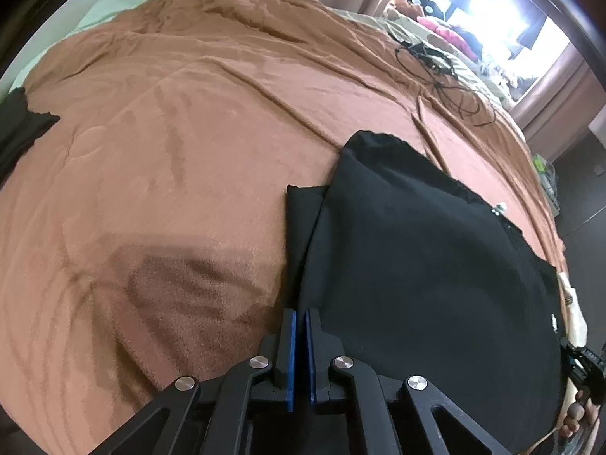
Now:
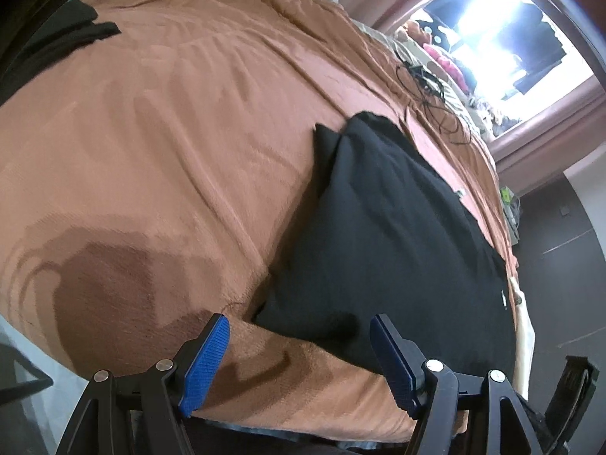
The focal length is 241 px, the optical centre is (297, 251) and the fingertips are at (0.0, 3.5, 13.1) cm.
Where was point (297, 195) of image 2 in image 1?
[261, 332]
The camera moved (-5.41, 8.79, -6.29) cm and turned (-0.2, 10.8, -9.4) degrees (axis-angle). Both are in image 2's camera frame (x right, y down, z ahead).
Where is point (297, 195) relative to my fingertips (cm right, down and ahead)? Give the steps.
Match in image 1: (261, 332)
Lens distortion: small
Without the rotation = (261, 332) rotated by (0.2, -10.8, 9.4) degrees = (199, 324)
Shift in y = 324 - 195 = 129 px
Pixels from centre = 324 - 251 = 73 px
Depth = (focal length * move down - pixels from centre * move ahead) / shift = (241 * 8.79 - 73 * (-6.29)) / 129 = (2118.39 - (-459.17)) / 129 = 2577.56 / 129 = 20.0 cm
Right of the camera ~ 0.0 cm
Down from the camera ~ -4.8 cm
From the fingertips = (right, down, depth) - fingertips = (0.0, -4.8, 20.0) - (0.0, 3.5, 13.1) = (0.0, -8.3, 6.9) cm
Between the fingers? no
